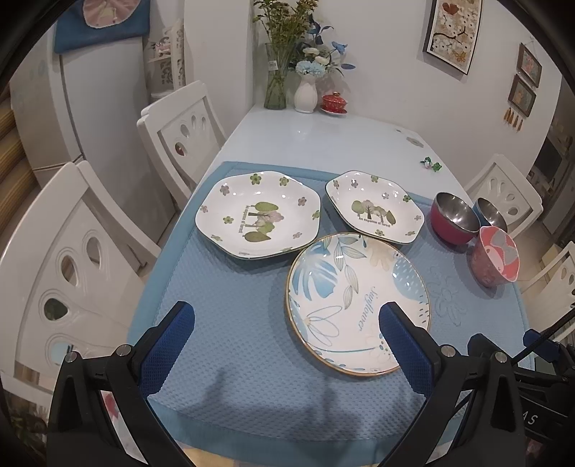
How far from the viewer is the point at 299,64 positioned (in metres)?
0.61

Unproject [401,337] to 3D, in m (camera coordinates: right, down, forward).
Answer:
(0.051, 0.042, 0.080)

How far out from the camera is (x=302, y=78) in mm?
667

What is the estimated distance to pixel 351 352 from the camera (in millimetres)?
224

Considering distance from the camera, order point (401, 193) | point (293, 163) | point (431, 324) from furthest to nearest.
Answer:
point (293, 163), point (401, 193), point (431, 324)

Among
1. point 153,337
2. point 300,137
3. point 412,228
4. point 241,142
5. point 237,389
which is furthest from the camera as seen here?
point 300,137

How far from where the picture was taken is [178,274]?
27.4 centimetres

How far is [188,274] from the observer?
0.28 meters

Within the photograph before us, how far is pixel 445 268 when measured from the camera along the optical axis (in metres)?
0.32

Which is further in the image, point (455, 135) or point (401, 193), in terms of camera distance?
point (455, 135)

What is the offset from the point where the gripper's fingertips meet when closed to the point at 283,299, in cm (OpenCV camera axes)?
(-0.2, 4.0, 13.9)

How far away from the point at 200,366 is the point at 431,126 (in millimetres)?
1225

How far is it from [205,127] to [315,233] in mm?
525

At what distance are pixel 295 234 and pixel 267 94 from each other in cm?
69.4

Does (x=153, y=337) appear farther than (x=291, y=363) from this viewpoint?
No

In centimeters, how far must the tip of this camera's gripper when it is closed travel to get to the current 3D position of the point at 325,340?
13.9

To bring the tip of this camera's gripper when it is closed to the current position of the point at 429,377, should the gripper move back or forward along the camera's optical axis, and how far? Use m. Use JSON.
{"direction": "back", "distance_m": 0.076}

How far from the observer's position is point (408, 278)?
0.928 feet

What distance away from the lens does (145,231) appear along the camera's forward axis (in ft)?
3.41

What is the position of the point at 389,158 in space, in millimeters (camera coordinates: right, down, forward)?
(311, -243, 578)

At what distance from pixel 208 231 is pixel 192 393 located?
21.4 cm

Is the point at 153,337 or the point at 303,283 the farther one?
the point at 303,283

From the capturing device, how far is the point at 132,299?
1.046ft

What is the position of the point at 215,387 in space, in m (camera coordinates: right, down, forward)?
(-0.075, 0.159, 0.192)

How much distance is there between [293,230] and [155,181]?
1071 millimetres

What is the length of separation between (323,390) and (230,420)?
107 millimetres

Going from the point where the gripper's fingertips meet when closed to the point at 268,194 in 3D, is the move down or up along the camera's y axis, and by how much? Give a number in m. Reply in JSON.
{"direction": "up", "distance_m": 0.116}
